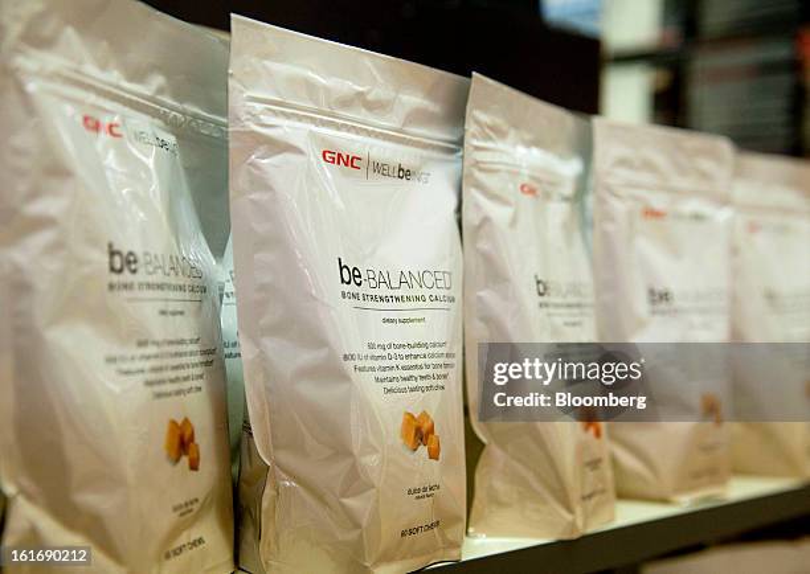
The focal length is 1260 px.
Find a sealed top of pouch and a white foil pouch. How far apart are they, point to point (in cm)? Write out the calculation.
Sealed top of pouch: pixel (347, 83), depth ~ 59.9 cm
White foil pouch: pixel (518, 308), depth ~ 64.7 cm
Gap across the image ~ 13.8 cm
Depth gap = 64.7 - 59.9 = 4.8 cm
Total distance = sqrt(gap across the image**2 + depth gap**2) = sqrt(13.8**2 + 4.8**2) = 14.6 cm
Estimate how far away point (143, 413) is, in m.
0.53
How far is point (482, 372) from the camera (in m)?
0.64
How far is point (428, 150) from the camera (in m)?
0.64
